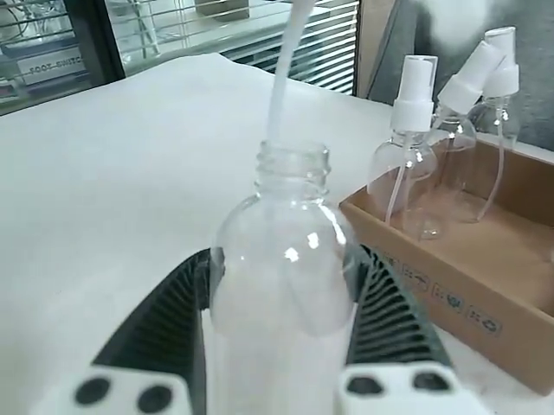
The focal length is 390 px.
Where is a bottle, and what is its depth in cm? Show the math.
Location: (262, 310)
Edge pixels: (210, 277), (355, 277)
Apparent size = 355 - 210 = 145 px
Real size ~ 4.4 cm
Depth = focal length * real size / apparent size = 390 * 4.4 / 145 = 11.8 cm
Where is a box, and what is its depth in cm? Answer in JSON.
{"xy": [481, 280], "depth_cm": 21.4}
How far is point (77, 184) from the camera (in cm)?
42.0
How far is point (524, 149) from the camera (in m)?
0.424
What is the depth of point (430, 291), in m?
0.242
